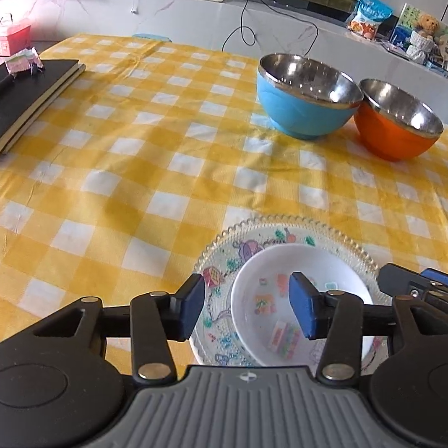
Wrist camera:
[request] Would the blue bowl located at <304, 102> make it through a 50 millimeters-wide passage?
[reply] no
[request] Can you tell me which is farther away, the white bowl located at <266, 304> or the black notebook? Tell me briefly.
[reply] That's the black notebook.
[request] Which lies at the greater depth: the blue bowl located at <304, 102> or the yellow checked tablecloth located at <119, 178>? Tell me briefly.
[reply] My answer is the blue bowl.
